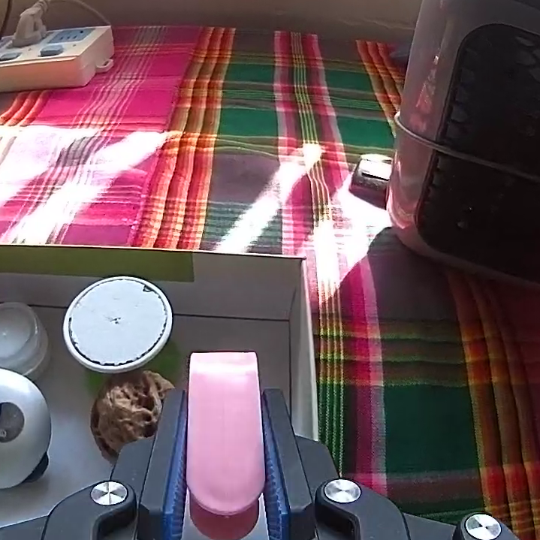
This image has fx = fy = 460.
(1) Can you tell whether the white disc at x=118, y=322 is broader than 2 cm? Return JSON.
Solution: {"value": true}
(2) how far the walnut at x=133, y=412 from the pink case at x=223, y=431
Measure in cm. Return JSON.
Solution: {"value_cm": 3.3}
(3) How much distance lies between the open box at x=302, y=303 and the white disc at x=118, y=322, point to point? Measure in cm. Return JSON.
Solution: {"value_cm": 5.7}
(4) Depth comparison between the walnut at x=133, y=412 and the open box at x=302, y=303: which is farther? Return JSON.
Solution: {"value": "open box"}
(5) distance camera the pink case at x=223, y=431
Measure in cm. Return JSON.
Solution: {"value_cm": 10.1}
